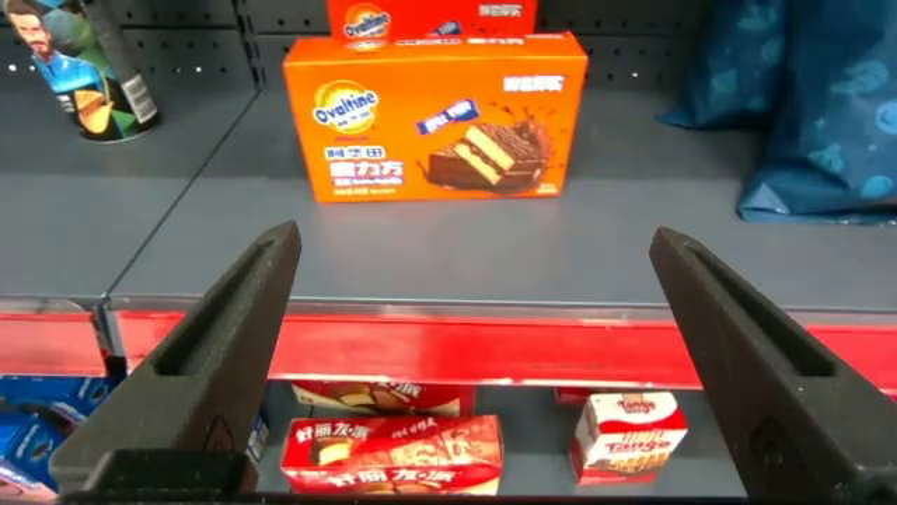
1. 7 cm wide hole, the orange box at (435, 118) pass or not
no
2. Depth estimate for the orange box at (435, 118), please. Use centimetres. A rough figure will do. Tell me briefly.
28 cm, roughly.
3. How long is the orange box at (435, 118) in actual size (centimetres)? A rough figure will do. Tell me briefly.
Approximately 17 cm.
